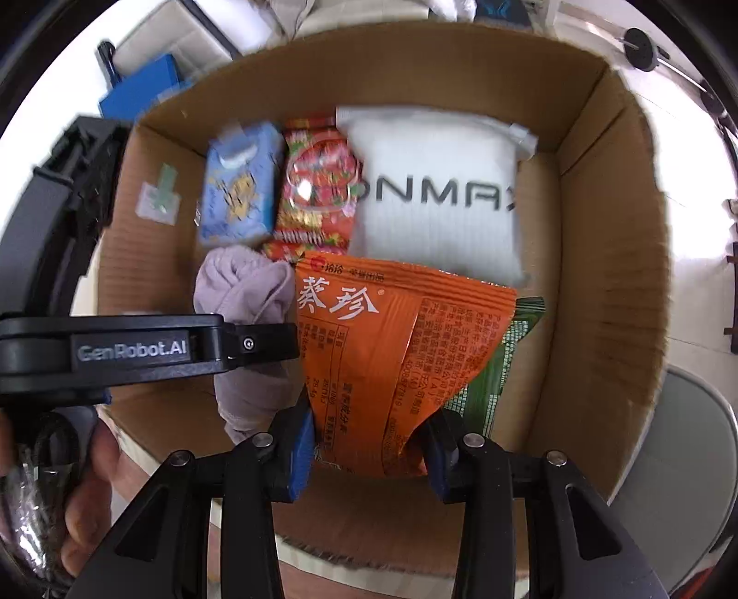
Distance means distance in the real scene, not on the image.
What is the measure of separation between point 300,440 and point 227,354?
0.162 ft

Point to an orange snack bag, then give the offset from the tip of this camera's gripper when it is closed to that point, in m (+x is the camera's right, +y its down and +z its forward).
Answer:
(396, 349), offset (0.005, -0.026, -0.048)

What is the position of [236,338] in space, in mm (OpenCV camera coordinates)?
(-56, 11, 107)

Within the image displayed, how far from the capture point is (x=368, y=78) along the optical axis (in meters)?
0.115

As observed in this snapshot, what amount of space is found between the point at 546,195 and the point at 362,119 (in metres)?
0.127

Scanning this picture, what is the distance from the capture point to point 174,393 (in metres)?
0.218

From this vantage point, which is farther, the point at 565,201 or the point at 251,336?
the point at 565,201

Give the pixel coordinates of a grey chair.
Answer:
[692,455]

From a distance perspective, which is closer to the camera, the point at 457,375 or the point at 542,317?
the point at 457,375

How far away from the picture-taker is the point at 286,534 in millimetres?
103

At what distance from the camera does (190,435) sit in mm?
159

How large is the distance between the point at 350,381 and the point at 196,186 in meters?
0.247

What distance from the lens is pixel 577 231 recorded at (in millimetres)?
136

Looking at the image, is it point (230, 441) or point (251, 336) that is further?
point (230, 441)

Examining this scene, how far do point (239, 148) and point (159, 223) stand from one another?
0.319 feet

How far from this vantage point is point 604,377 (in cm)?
10.3

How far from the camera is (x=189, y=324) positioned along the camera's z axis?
0.090 metres

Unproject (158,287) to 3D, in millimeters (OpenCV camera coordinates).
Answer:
(-191, -22, 200)

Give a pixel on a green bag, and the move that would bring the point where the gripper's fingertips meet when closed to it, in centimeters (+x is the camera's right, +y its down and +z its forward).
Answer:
(502,363), offset (6.5, -1.0, 0.5)

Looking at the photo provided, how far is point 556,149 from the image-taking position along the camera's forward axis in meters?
0.133
